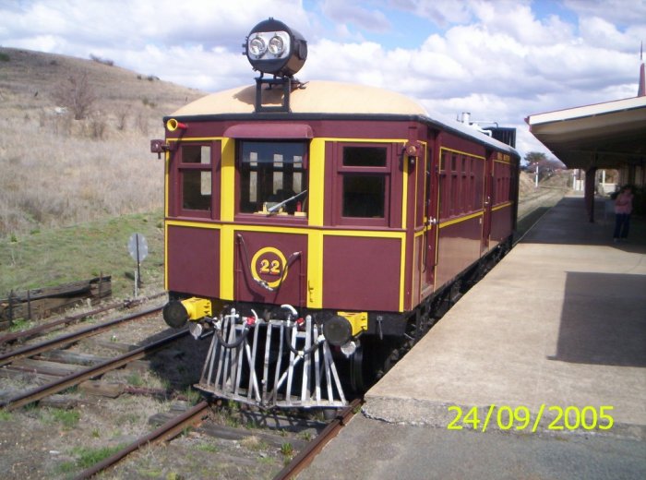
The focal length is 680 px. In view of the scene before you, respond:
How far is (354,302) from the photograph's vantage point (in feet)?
21.1

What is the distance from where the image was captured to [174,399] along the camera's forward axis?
7.30 m

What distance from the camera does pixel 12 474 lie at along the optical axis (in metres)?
5.44

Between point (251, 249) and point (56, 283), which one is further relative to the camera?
point (56, 283)

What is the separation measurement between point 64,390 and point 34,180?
1696cm

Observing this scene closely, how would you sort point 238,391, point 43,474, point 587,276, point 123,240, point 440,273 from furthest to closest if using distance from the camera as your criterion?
point 123,240 → point 587,276 → point 440,273 → point 238,391 → point 43,474

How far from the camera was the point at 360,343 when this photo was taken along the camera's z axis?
21.5 ft

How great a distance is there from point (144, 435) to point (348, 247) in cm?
258

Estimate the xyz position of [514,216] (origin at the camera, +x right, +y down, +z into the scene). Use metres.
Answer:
(5.16, -0.63, 18.25)

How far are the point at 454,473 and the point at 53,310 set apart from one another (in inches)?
366

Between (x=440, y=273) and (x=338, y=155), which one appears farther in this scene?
(x=440, y=273)

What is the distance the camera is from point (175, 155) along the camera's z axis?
716cm

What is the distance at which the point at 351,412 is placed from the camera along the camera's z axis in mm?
6328

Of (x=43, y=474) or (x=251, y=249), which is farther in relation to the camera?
(x=251, y=249)

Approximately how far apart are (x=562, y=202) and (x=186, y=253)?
38.5 metres

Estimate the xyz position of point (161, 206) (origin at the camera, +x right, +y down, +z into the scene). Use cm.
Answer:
(-550, -114, 2302)

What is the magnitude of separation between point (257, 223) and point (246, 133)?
878mm

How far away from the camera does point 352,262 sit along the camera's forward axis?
21.0 feet

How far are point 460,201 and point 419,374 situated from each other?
3.48 metres

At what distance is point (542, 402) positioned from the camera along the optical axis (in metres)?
5.62

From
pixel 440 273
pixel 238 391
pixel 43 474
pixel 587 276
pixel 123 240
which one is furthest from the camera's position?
pixel 123 240

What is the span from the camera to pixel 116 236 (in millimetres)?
17438

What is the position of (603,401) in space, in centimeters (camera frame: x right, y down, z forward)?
(234, 135, 566)
